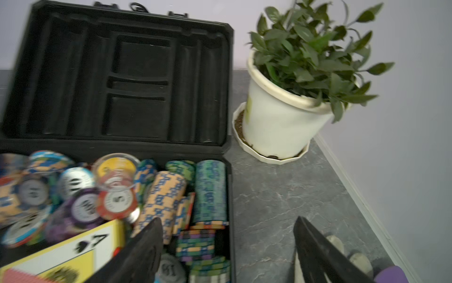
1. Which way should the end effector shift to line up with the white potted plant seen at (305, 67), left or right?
Right.
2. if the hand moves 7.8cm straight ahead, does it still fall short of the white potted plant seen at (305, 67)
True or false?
True.
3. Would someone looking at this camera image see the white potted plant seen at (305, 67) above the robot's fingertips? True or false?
True.
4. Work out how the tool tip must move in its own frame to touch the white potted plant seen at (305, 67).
Right: 8.7cm, then up: 7.4cm, then forward: 13.1cm.
